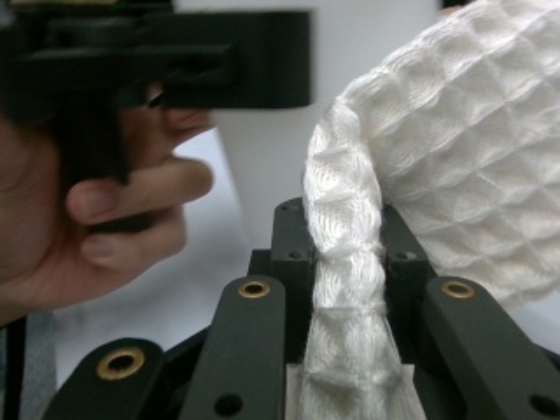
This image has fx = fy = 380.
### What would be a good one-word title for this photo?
Grasp

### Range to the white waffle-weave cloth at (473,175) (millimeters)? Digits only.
103

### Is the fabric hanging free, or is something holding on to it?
It is pinched between the jaws of the black gripper.

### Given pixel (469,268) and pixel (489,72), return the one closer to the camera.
pixel (489,72)

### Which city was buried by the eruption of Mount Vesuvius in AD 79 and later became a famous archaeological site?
Pompeii was buried by the eruption of Vesuvius in AD 79.

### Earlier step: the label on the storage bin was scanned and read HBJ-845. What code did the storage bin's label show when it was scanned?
HBJ-845

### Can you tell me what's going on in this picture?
A black gripper holds a white waffle-textured cloth while a hand at the left grips another black device.

